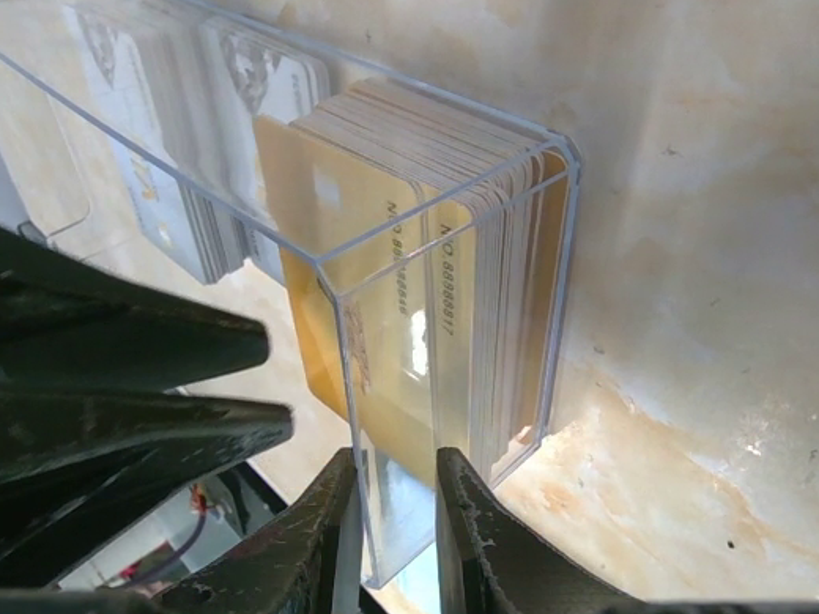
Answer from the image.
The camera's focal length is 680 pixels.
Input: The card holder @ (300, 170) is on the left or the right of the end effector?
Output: Left.
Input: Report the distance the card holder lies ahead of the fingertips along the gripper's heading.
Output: Approximately 4.4cm.
